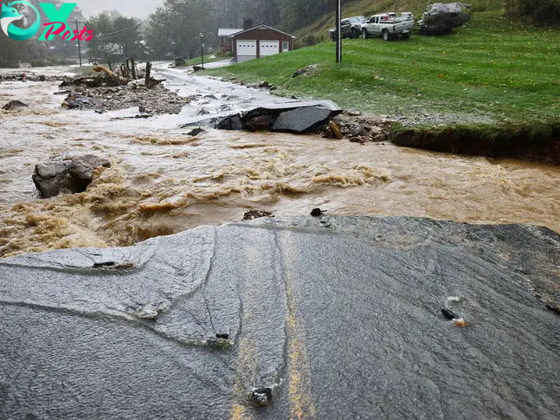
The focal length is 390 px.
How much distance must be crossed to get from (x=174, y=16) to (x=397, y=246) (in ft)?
274

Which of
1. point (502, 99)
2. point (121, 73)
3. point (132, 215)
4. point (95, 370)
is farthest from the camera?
point (121, 73)

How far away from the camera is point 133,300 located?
310 cm

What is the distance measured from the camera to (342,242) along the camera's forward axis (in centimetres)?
426

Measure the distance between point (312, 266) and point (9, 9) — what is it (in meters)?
73.8

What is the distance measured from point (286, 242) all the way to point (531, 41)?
2113cm

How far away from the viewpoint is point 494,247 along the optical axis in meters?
4.12

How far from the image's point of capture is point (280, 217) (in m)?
5.03

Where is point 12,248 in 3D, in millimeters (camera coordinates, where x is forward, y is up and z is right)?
(4590, -433, -3044)

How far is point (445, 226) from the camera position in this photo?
4.68 meters

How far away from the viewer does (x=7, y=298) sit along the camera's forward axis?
3123mm

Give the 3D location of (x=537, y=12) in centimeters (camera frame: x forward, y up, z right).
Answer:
(2305, 1186, 1546)

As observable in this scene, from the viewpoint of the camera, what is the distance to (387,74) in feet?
49.6

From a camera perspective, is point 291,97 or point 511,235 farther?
point 291,97

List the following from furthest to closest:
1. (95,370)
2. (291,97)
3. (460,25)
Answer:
(460,25) → (291,97) → (95,370)

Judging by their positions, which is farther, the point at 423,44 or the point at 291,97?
the point at 423,44

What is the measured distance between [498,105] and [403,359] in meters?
9.45

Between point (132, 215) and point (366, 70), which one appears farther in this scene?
point (366, 70)

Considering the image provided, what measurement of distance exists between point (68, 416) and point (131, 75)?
130 feet

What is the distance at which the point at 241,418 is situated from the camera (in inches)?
79.7

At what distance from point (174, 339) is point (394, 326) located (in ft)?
4.98

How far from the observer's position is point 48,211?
562 centimetres

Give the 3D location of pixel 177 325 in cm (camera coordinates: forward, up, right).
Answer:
(279, -81, -71)
